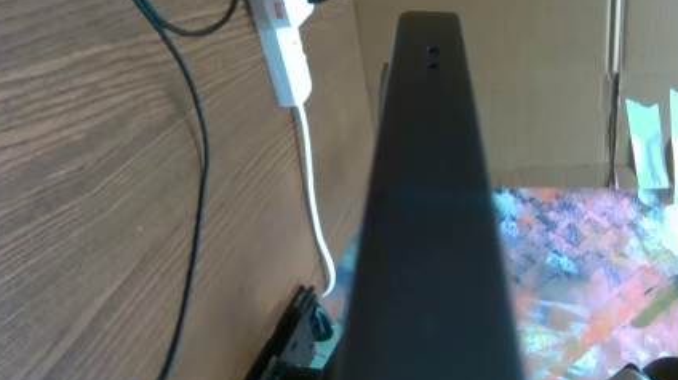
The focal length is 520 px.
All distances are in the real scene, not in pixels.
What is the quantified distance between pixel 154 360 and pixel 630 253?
0.90 metres

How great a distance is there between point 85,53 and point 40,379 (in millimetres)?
216

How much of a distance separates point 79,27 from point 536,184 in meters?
0.80

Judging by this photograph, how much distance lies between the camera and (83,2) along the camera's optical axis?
37.2 cm

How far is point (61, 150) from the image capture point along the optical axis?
360mm

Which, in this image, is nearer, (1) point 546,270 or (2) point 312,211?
(2) point 312,211

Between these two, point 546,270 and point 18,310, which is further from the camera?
point 546,270

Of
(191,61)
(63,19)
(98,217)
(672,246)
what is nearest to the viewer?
(63,19)

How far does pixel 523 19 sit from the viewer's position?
827 mm

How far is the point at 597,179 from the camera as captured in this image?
90.7cm

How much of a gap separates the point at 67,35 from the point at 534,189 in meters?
0.84

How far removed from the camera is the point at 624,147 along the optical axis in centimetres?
86.7

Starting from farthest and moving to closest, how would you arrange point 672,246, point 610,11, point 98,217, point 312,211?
point 672,246, point 610,11, point 312,211, point 98,217

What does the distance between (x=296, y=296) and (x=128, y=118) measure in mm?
352

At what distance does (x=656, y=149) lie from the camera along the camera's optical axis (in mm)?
851

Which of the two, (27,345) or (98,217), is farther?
(98,217)

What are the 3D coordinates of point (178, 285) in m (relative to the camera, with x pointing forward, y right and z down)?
(0.474, -0.138, 0.082)

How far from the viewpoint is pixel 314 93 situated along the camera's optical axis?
0.74 metres

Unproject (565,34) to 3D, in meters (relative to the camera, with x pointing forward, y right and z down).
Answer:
(0.817, 0.377, -0.259)

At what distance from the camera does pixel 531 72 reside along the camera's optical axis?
33.85 inches

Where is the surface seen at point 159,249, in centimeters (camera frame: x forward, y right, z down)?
(45.1, -14.7, 4.9)

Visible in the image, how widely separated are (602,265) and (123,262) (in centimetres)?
91.8

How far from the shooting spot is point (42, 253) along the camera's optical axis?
1.151ft
